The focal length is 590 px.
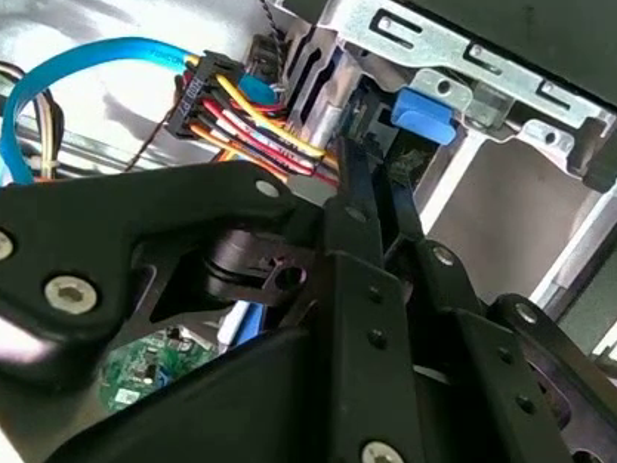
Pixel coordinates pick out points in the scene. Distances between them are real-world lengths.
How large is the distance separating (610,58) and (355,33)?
0.061 meters

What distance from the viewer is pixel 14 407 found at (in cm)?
6.7

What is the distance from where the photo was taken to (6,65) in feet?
0.808

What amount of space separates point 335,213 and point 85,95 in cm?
22.7

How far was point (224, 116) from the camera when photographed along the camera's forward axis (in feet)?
0.505

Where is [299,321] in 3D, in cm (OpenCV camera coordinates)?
(-0.1, 1.5, 9.6)

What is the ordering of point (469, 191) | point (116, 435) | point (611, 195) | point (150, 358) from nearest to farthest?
point (116, 435) → point (611, 195) → point (469, 191) → point (150, 358)

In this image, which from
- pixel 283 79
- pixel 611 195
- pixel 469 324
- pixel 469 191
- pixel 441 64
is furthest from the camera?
pixel 469 191

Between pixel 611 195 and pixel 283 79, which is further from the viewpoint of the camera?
pixel 283 79

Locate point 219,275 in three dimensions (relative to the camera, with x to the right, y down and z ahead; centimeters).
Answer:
(-1.6, 0.8, 10.8)

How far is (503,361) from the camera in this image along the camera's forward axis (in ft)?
0.304

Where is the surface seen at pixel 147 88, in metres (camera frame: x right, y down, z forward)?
(-0.082, -0.073, 0.298)

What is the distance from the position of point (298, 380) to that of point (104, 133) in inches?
10.29

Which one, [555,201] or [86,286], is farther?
[555,201]

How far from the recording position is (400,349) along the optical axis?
8.4 cm

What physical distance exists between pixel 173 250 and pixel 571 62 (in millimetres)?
103

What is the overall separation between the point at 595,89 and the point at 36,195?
0.126 metres

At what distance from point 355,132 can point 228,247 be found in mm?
71

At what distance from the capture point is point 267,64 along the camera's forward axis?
0.862ft

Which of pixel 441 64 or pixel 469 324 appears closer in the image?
pixel 469 324

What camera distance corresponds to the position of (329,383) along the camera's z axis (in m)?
0.073

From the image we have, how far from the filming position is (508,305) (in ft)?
0.391

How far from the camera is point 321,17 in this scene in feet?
0.425
